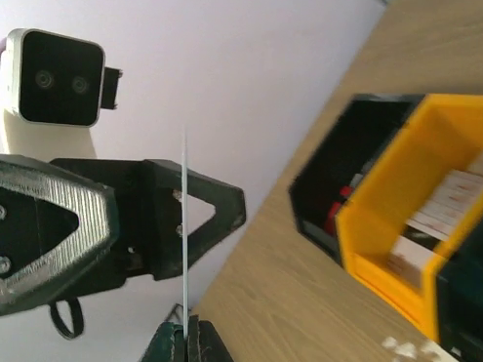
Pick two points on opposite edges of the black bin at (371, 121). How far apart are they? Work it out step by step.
Actual size ~ 18.0 cm
Edge pixels: (309, 238), (379, 95)
Size in the image = sqrt((379 - 309)**2 + (238 - 95)**2) = 159 px
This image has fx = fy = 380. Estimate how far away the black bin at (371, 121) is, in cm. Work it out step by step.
Depth = focal length * actual size / size in the image = 380 * 18.0 / 159 = 43.0 cm
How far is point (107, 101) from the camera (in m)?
0.21
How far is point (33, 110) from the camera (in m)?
0.18
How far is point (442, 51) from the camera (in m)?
0.48
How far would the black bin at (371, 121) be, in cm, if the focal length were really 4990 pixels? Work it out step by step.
Depth = focal length * actual size / size in the image = 4990 * 18.0 / 159 = 564.9 cm
